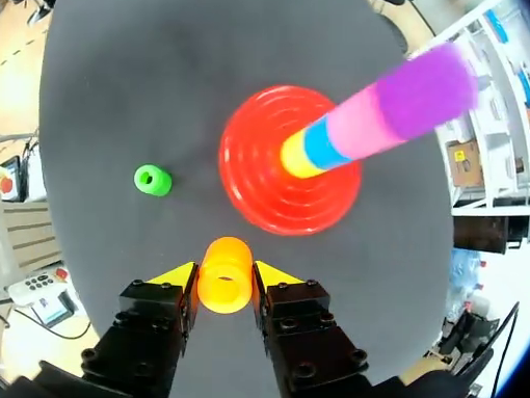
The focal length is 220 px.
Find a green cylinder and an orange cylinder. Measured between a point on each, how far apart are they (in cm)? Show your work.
Green cylinder: at (152, 179), depth: about 18.6 cm
Orange cylinder: at (226, 270), depth: about 9.4 cm
Difference across the image: about 8.1 cm
Depth difference = 18.6 - 9.4 = 9.2 cm
Straight-line distance = sqrt(difference across the image^2 + depth difference^2) = sqrt(8.1^2 + 9.2^2) = 12.3 cm
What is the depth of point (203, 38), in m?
0.244
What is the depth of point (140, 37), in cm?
23.5
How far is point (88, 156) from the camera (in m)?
0.222
